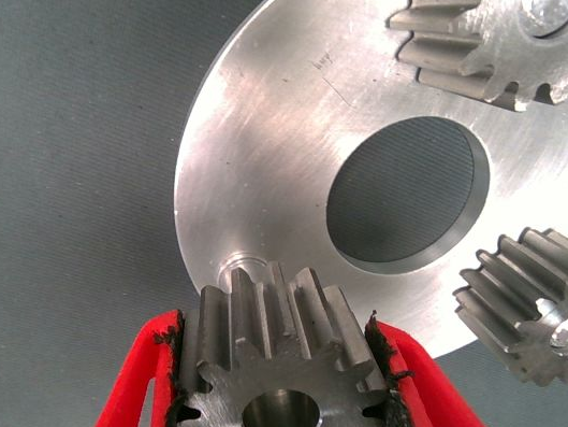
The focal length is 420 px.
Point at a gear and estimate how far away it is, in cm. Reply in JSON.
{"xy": [516, 298], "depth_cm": 12.9}
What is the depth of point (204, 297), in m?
0.090
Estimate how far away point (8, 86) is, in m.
0.108
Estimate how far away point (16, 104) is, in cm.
11.0
